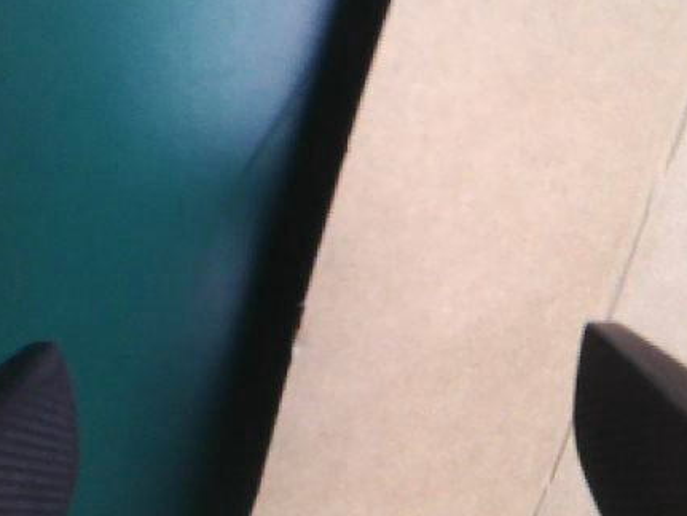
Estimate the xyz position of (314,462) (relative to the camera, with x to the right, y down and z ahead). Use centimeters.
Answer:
(-0.7, 4.9, 19.5)

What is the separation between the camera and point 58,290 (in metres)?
0.176

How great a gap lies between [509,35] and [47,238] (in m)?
0.120

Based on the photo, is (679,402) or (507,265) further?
(507,265)

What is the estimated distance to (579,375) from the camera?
121mm

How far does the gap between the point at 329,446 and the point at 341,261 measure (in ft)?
0.148

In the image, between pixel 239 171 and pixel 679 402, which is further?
pixel 239 171

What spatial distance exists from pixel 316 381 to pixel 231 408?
22 mm

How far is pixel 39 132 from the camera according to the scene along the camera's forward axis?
16.6cm

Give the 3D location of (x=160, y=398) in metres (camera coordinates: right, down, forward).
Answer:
(-0.044, 0.033, 0.190)

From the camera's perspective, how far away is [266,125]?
18.1 centimetres

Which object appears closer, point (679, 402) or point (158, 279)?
point (679, 402)

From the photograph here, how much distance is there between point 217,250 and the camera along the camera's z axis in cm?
18.5

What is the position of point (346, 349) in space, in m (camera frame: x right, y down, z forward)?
(0.001, 0.022, 0.198)

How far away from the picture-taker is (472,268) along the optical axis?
0.207 meters

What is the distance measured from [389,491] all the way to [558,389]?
0.178 feet

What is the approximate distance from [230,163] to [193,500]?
84 millimetres

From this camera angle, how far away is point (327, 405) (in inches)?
7.72

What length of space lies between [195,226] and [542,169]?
91 millimetres

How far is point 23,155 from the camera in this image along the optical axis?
16.6 centimetres

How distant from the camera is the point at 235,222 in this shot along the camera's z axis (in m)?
0.184
